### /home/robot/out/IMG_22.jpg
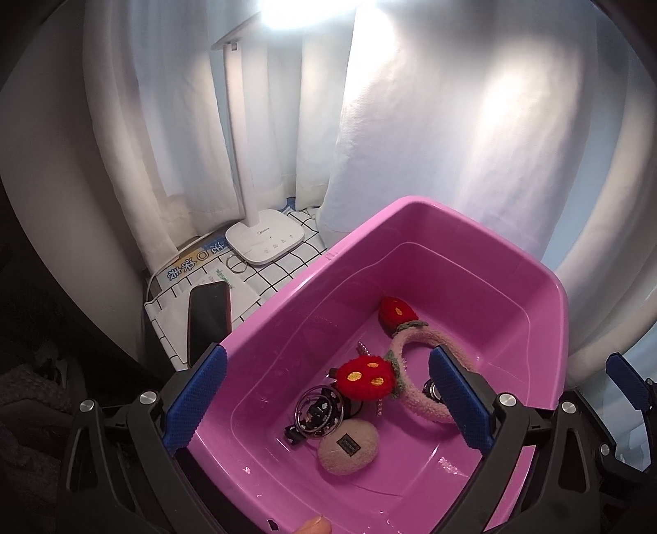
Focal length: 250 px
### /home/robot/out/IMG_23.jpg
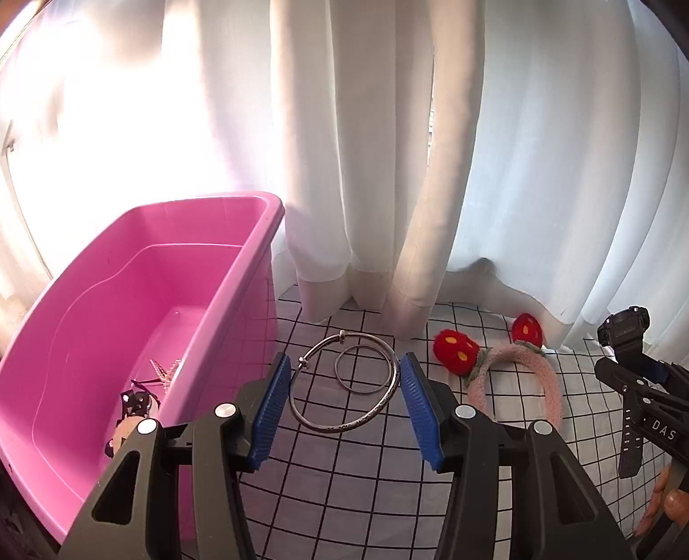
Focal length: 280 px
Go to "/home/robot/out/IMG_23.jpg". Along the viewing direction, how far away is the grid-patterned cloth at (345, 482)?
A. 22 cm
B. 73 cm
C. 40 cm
A

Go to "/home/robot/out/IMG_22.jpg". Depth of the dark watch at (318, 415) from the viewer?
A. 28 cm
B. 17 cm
A

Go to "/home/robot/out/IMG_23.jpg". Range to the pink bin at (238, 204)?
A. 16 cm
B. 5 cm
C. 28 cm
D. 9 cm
C

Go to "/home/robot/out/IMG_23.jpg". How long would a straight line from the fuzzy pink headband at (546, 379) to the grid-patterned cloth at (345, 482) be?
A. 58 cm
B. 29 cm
B

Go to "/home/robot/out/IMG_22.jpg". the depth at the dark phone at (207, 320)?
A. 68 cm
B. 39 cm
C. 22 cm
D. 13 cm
B

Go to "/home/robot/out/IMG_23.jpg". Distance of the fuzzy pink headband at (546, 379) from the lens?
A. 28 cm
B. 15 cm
A

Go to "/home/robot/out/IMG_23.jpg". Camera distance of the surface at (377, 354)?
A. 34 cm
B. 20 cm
A

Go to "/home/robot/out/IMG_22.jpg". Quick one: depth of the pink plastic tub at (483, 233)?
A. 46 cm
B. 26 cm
B

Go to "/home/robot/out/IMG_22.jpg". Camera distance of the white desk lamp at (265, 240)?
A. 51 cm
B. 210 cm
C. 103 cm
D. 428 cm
A

